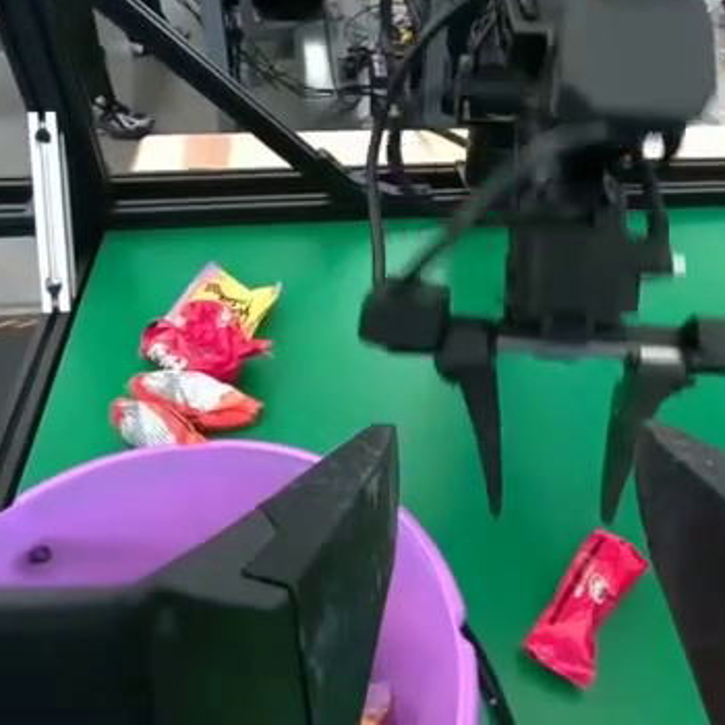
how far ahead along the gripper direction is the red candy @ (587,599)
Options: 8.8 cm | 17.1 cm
17.1 cm
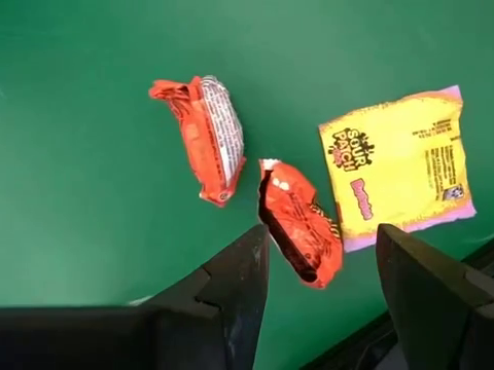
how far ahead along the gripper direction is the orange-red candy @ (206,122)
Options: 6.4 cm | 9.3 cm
6.4 cm
